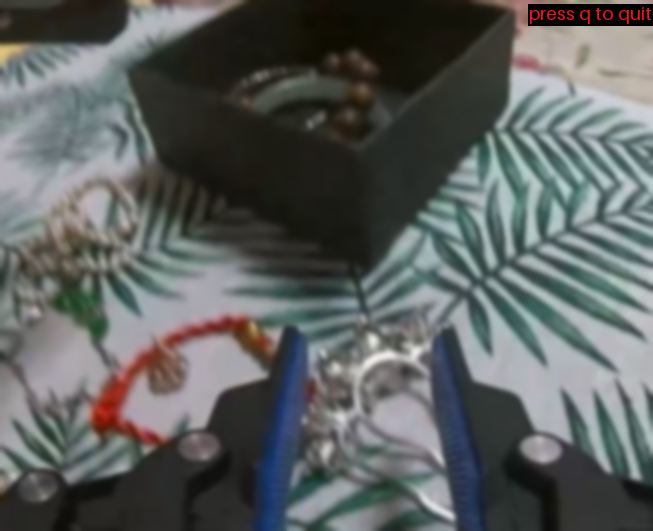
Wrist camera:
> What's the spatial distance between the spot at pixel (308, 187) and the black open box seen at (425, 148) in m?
about 0.045 m
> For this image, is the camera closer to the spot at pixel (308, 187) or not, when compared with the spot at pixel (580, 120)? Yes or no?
yes
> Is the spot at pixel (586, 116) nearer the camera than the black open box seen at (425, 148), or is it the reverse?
the black open box seen at (425, 148)
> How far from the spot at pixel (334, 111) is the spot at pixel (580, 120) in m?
about 0.125 m
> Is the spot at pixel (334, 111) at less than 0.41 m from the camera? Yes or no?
yes
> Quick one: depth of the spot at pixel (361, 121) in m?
about 0.235 m
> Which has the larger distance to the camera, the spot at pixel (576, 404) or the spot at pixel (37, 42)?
the spot at pixel (576, 404)
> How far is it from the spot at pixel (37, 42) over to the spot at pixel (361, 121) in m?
about 0.146 m
